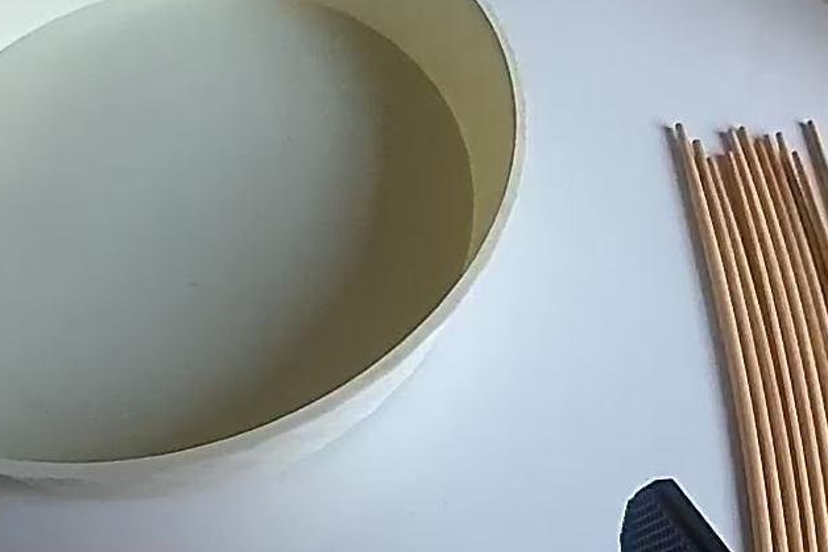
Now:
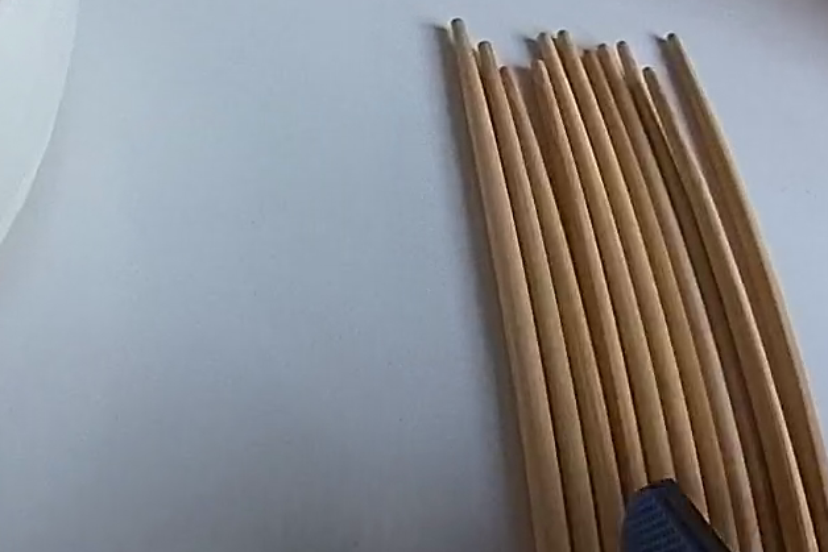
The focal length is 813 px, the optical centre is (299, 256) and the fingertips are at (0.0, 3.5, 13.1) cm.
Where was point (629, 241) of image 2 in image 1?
[792, 297]
